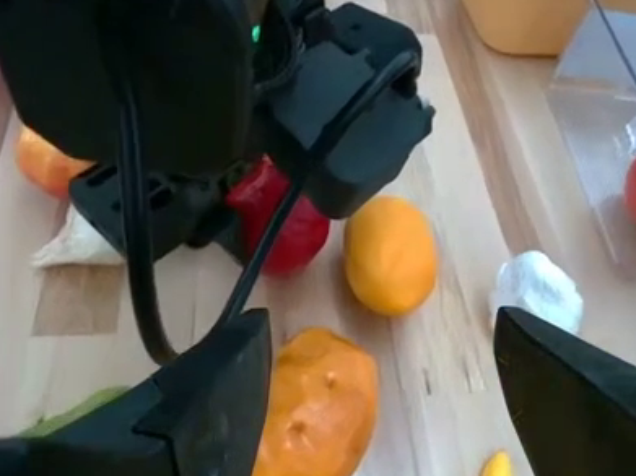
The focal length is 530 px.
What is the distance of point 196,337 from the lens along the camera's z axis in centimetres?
31.5

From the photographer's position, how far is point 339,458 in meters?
0.239

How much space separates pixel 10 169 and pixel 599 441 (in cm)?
38.9

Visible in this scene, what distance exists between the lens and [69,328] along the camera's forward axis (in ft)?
1.008

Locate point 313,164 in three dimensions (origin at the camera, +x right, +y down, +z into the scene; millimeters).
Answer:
(-2, -26, 192)

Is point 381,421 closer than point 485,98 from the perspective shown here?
Yes

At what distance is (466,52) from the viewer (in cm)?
50.5

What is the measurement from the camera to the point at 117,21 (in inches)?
4.53

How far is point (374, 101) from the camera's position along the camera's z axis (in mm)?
204

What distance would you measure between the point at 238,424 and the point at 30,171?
0.294 meters

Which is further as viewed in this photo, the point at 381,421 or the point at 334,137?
the point at 381,421

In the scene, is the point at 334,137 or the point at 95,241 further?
the point at 95,241

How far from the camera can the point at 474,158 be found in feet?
1.401

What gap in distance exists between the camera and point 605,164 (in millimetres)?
443

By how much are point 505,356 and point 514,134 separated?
391 mm

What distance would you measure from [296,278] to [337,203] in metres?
0.151

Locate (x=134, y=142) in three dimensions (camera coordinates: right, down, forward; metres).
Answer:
(-0.046, -0.024, 0.135)

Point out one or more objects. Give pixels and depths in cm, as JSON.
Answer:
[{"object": "orange pepper", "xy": [314, 411], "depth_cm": 24.3}]
